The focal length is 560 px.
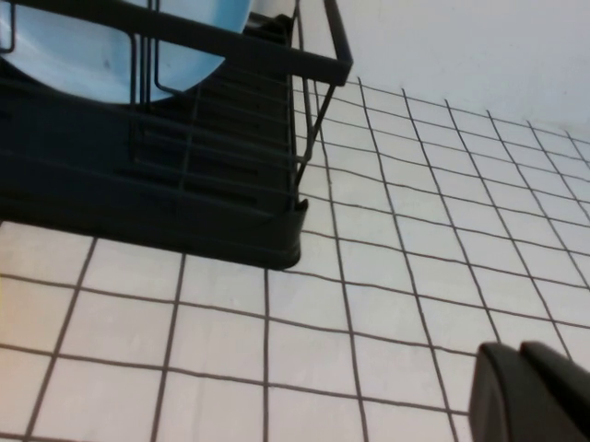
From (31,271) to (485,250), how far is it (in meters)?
0.26

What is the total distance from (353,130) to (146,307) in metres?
0.23

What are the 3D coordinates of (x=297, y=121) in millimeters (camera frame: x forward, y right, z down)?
(390, 7, -75)

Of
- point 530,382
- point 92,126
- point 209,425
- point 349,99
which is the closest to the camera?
point 530,382

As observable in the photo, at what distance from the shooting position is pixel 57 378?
0.687 feet

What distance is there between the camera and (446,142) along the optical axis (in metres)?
0.44

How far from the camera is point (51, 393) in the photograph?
0.671ft

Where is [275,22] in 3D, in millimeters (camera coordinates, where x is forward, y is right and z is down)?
(439, -10, -161)

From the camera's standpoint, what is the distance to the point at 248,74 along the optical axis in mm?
406

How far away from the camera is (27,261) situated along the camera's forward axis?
0.24m

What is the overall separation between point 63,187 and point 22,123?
0.179ft

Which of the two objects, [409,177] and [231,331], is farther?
[409,177]

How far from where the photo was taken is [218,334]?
0.24m

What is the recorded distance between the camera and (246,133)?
0.35m

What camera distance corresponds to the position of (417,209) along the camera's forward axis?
0.36m

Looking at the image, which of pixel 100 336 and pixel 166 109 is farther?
pixel 166 109

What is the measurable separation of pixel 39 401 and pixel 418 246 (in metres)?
0.22

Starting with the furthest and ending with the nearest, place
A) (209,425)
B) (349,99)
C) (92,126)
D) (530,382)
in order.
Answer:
(349,99) > (92,126) > (209,425) > (530,382)

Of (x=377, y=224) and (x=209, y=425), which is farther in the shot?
(x=377, y=224)

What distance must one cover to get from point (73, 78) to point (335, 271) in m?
0.17

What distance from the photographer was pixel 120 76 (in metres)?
0.31

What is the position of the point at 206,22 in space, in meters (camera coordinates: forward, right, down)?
(0.310, -0.044, -0.114)

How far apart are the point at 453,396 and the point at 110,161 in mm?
205
